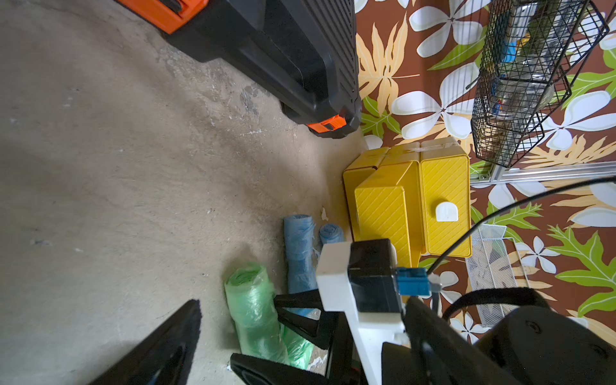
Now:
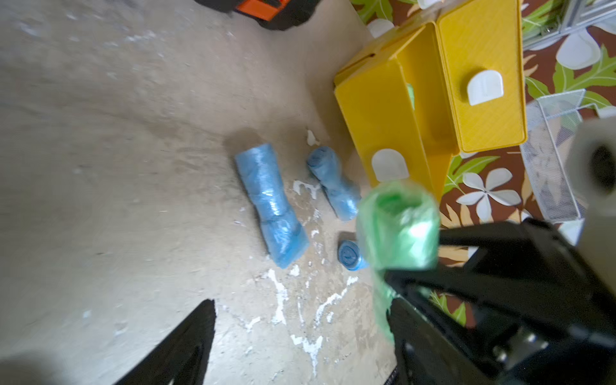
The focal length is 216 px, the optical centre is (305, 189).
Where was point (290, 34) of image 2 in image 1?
[324, 139]
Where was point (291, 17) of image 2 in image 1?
[333, 134]
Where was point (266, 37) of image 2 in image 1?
[311, 139]
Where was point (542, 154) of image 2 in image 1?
[480, 267]
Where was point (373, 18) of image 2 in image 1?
[369, 133]
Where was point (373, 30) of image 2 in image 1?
[368, 142]
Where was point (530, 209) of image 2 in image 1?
[471, 311]
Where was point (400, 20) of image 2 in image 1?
[389, 142]
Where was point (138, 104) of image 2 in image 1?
[244, 173]
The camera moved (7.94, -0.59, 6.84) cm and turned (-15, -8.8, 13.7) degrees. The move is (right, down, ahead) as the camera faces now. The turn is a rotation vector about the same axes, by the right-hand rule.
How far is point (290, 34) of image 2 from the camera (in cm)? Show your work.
In image 1: (324, 139)
Lens distortion: small, but non-square pixels can throw off triangulation
Estimated depth ≈ 28.8 cm
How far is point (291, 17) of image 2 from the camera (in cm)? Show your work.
In image 1: (333, 134)
Lens distortion: small, but non-square pixels can throw off triangulation
Estimated depth ≈ 23.2 cm
